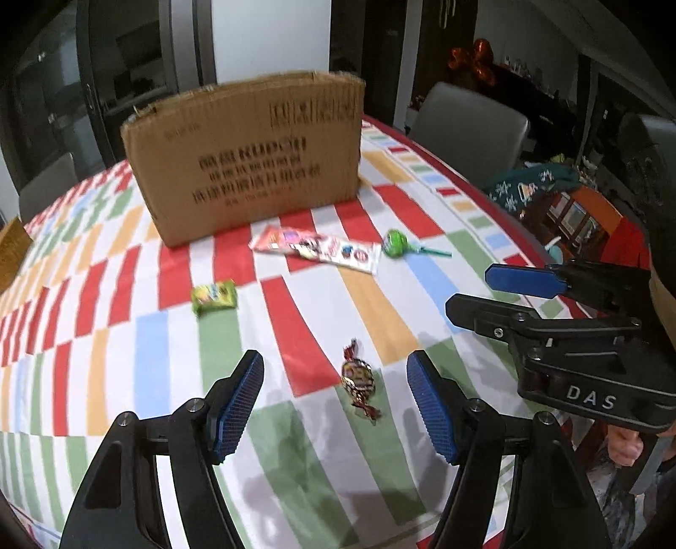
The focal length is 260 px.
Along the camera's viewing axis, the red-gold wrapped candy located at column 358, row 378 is 167 mm out.
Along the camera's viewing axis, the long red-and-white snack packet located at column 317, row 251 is 244 mm out.
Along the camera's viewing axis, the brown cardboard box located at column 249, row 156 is 211 mm out.
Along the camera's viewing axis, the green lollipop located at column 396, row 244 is 240 mm out.
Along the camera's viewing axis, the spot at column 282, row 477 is 134 mm out.
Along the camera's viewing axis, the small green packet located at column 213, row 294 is 204 mm out.
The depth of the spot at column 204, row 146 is 184 mm.
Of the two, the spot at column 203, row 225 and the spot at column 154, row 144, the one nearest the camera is the spot at column 154, row 144.
